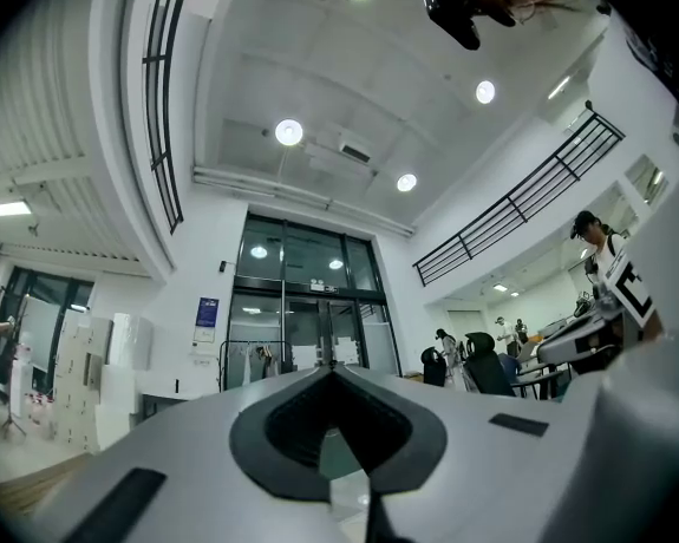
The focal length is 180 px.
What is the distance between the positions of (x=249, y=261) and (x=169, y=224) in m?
1.59

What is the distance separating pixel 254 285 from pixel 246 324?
0.71 m

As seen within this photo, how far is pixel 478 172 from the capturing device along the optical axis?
3649mm

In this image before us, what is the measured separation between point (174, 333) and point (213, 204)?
2593mm

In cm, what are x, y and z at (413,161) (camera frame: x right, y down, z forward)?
(199.3, -295.5, 421.3)

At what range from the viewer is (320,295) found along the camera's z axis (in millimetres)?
3559

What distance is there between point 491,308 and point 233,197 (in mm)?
8904

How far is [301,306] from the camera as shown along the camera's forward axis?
3268mm

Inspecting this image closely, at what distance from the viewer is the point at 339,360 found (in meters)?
3.07

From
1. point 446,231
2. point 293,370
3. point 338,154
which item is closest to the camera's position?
point 293,370

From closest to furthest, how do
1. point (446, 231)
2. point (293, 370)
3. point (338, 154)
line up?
point (293, 370) < point (338, 154) < point (446, 231)

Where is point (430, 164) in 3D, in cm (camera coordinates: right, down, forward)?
(248.9, -293.1, 424.5)

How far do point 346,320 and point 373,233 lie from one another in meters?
2.70

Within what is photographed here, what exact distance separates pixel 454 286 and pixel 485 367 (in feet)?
11.59

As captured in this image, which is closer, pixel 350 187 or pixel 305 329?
pixel 305 329

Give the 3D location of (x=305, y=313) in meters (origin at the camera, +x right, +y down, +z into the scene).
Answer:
(-0.637, 0.783, 3.229)

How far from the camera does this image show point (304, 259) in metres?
3.94

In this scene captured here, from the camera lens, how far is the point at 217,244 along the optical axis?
277.6 cm

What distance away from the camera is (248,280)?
2958mm

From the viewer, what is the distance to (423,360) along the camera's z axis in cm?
164.9

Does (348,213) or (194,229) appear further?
(348,213)

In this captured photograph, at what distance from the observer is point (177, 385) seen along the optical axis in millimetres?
1492

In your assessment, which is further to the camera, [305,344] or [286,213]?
[286,213]
